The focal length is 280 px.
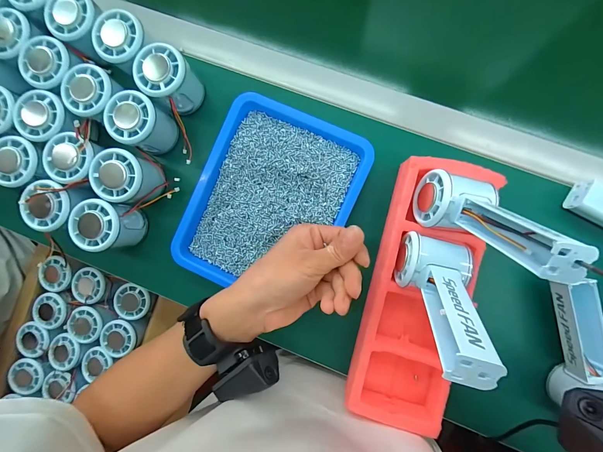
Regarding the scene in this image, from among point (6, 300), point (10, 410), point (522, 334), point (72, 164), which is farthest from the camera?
point (6, 300)

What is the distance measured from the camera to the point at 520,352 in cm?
33.1

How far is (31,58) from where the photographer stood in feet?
1.013

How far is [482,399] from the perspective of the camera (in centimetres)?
34.2

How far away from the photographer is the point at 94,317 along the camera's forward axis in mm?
442

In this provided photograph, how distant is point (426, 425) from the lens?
28.1 centimetres

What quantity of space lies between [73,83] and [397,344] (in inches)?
17.97

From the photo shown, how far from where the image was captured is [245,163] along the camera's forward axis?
0.333 meters

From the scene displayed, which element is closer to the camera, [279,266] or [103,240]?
[279,266]

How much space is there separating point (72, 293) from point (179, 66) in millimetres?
396

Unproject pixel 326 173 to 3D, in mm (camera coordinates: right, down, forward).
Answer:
(28, -59, 321)

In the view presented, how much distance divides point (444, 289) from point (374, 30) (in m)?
1.272

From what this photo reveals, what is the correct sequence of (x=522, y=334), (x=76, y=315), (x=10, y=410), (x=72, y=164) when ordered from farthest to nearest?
(x=76, y=315)
(x=522, y=334)
(x=72, y=164)
(x=10, y=410)

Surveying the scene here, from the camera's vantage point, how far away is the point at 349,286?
23.8 centimetres

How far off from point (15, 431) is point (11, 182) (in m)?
0.249

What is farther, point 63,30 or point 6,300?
point 6,300

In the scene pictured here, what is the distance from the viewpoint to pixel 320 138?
0.327 meters

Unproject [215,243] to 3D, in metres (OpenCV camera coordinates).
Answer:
(-0.105, 0.021, 0.344)

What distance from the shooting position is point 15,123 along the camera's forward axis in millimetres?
306

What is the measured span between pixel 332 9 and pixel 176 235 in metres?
1.240

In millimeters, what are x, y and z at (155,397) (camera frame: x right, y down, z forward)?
(-138, 161, 265)

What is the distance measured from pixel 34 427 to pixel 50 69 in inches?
13.52

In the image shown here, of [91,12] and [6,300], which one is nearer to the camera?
[91,12]
